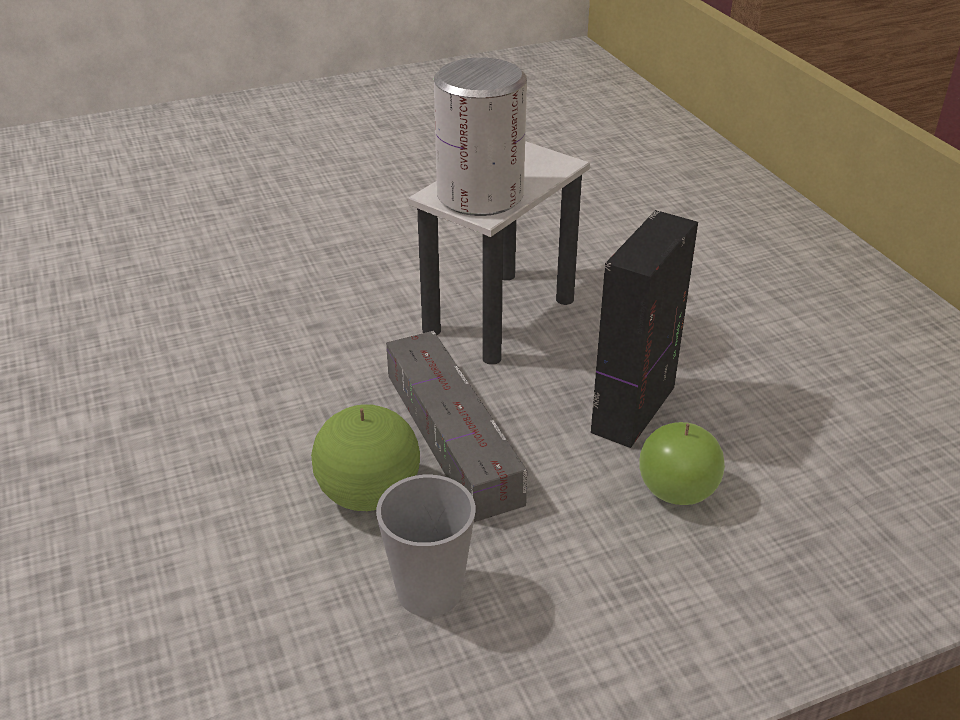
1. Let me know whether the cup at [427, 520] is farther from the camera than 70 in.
No
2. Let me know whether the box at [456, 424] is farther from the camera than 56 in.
No
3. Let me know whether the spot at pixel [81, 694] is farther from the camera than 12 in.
Yes
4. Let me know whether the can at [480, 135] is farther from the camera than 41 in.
No
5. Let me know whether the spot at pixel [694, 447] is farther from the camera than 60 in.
No
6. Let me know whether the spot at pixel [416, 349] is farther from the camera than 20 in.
Yes
